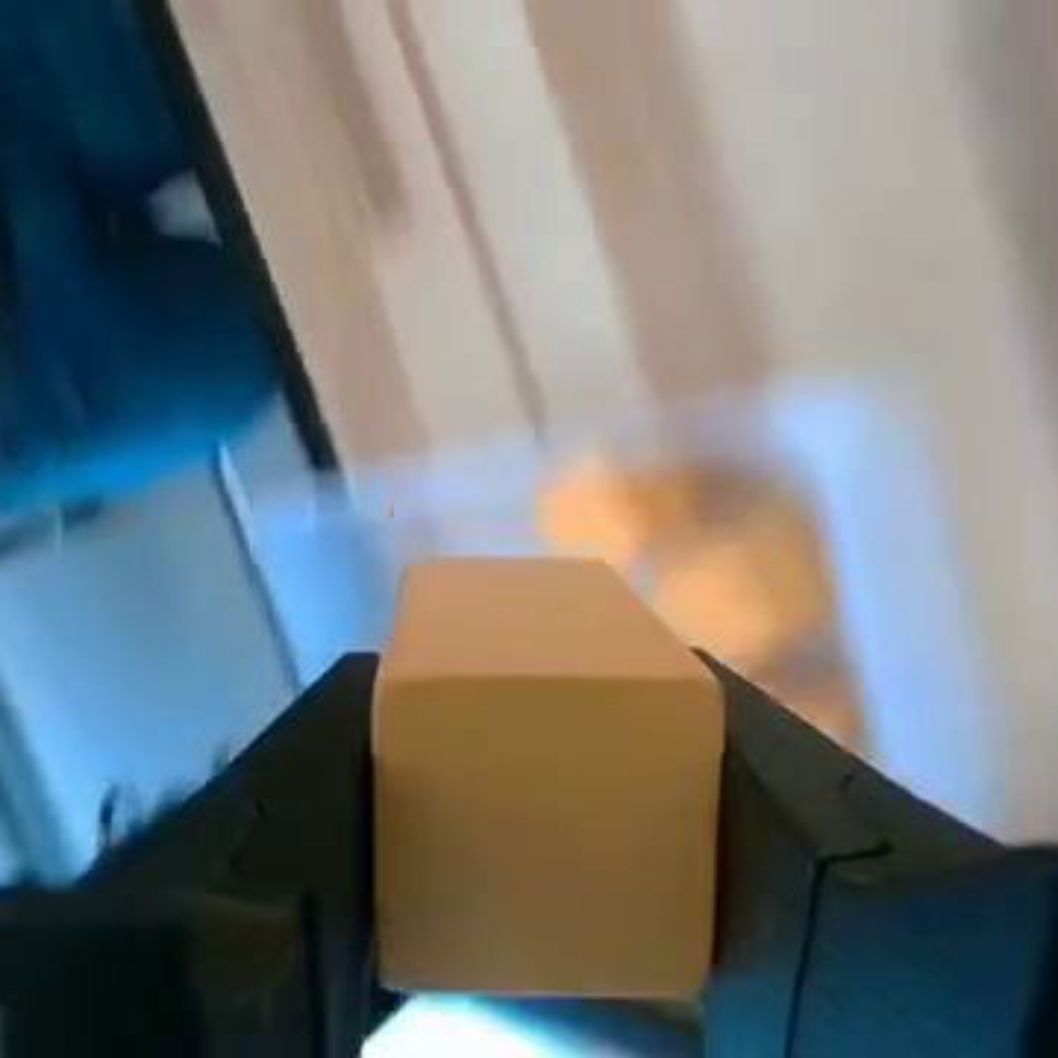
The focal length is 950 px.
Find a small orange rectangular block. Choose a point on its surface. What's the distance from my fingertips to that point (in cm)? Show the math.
Where the fingertips would meet: pixel (495, 698), depth ~ 10.9 cm
Small orange rectangular block: pixel (548, 809), depth ~ 7.8 cm
Forward = object depth - fingertip depth = 7.8 - 10.9 = -3.1 cm
Right of the fingertips ~ 0.1 cm
Down from the fingertips ~ 0.4 cm
Straight-line distance = sqrt(forward**2 + right**2 + down**2) = sqrt((-3.1)**2 + 0.1**2 + 0.4**2) = 3.1 cm
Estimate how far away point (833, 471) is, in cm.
22.7
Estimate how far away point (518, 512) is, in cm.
30.5
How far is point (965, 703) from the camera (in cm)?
22.4
